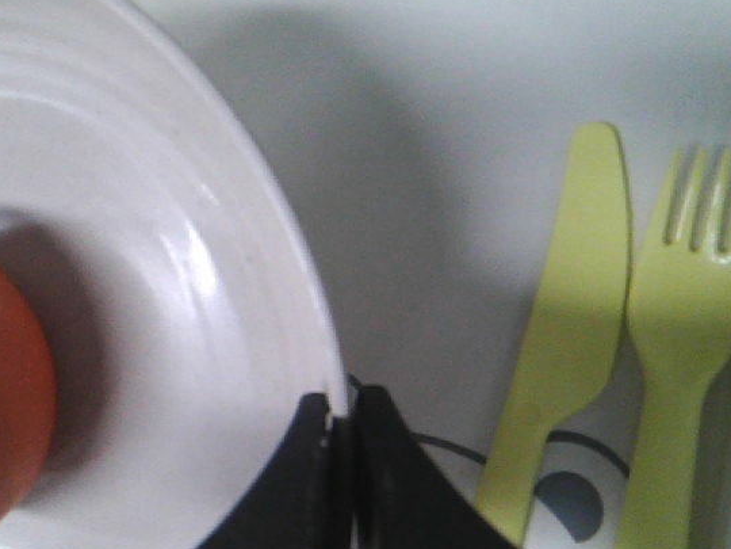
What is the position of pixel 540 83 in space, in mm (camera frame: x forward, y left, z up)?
(188, -49, 53)

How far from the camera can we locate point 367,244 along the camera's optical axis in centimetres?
19.6

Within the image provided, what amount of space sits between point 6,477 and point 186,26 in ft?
0.527

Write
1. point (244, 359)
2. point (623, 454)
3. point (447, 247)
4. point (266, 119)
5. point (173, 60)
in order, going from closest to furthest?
point (173, 60)
point (244, 359)
point (623, 454)
point (447, 247)
point (266, 119)

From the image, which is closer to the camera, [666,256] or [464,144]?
[666,256]

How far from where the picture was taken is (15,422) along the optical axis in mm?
134

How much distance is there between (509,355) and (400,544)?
0.113 meters

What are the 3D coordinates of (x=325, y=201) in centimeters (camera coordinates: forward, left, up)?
(20.3, 1.2, 2.2)

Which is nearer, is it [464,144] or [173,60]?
[173,60]

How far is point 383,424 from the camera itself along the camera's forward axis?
0.099 m

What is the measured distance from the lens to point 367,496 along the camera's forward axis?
8.9 cm

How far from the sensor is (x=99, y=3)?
0.120 m

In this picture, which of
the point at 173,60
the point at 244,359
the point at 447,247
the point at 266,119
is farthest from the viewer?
the point at 266,119

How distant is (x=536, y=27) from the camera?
0.191 metres

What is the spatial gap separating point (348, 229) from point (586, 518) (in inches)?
3.87

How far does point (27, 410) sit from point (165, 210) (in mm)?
50

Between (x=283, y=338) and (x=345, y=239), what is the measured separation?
0.067 meters

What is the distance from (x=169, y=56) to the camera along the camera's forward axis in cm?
11.6

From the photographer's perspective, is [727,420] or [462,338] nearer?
[727,420]

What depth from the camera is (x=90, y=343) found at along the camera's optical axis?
6.10 inches

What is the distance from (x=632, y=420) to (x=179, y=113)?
0.125 metres

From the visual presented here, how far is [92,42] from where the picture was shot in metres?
0.130

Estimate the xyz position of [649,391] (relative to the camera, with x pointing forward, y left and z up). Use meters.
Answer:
(0.161, -0.067, -0.027)
